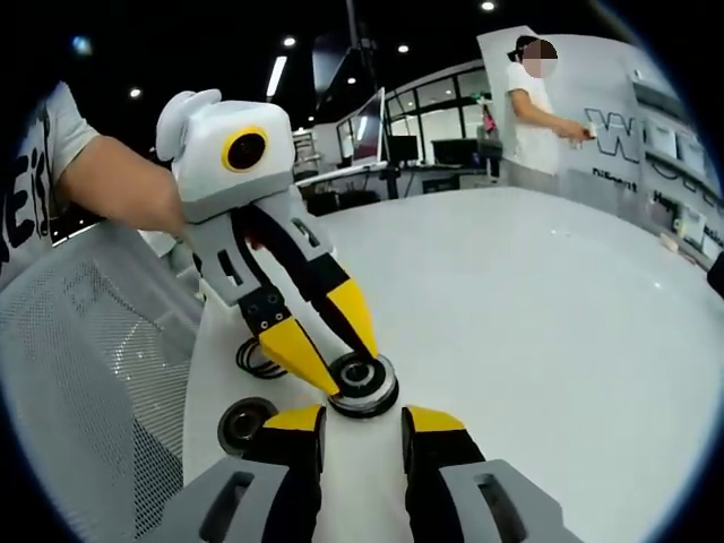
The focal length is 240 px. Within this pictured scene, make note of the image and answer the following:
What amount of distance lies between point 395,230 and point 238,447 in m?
0.351

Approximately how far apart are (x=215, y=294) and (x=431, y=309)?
15.9cm

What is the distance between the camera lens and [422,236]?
33.4 centimetres

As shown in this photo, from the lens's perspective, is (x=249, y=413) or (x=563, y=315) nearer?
(x=249, y=413)

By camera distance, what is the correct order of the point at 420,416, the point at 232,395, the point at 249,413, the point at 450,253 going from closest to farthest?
the point at 420,416 < the point at 249,413 < the point at 232,395 < the point at 450,253

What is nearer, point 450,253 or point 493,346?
point 493,346

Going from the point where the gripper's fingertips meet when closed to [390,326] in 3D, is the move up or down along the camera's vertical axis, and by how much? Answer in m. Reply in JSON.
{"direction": "up", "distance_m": 0.030}

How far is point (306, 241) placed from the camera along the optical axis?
0.469 ft

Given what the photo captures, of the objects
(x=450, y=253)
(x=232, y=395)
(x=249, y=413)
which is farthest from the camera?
(x=450, y=253)

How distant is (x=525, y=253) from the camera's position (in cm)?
24.9

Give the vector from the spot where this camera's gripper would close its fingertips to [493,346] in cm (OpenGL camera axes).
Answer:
(8.5, 2.0, -1.9)

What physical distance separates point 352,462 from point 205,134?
6.79 inches

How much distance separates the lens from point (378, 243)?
0.333 m

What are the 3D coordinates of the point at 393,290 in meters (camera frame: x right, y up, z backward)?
(0.026, -0.004, -0.225)

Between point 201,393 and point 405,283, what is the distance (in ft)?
0.683

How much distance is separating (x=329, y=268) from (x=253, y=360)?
100mm

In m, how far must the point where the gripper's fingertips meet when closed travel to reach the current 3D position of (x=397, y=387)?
0.015

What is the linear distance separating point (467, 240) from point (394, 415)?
262mm

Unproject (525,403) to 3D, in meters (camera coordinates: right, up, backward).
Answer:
(0.092, -0.067, -0.102)

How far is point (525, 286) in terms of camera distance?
194mm

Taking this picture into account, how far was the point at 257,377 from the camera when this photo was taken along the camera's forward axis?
0.152 m

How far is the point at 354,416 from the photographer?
119mm

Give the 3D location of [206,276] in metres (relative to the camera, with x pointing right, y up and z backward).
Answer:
(-0.087, 0.005, -0.111)

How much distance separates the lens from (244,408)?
0.114m

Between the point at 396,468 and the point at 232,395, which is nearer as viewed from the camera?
the point at 396,468

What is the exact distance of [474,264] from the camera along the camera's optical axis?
24.4 cm

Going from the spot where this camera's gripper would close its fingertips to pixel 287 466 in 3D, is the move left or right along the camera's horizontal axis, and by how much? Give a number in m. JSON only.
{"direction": "left", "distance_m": 0.027}
